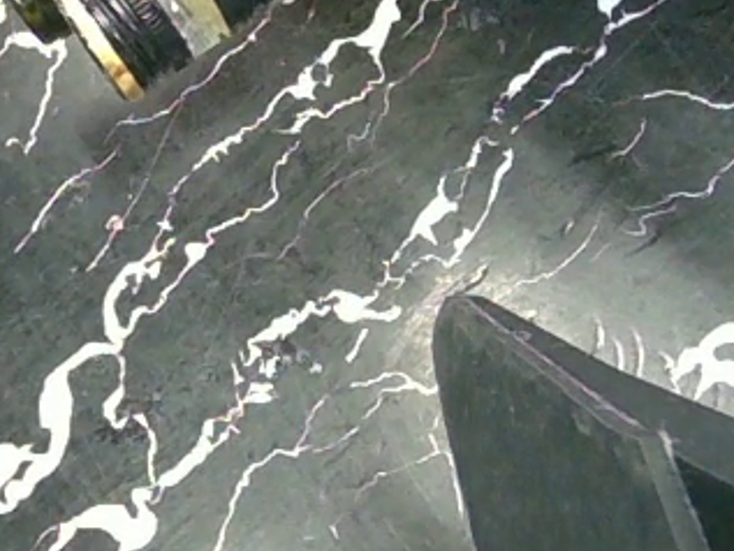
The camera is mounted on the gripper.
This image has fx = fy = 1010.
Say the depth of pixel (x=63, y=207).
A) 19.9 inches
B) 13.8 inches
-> B
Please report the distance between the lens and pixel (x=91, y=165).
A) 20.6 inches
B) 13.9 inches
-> B
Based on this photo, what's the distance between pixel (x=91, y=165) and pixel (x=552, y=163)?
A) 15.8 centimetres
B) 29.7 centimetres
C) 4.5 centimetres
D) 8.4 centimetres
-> A
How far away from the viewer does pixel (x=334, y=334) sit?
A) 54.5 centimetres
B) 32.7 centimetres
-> B
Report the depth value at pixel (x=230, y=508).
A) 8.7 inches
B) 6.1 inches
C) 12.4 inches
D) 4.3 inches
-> C
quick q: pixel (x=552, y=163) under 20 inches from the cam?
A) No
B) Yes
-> B
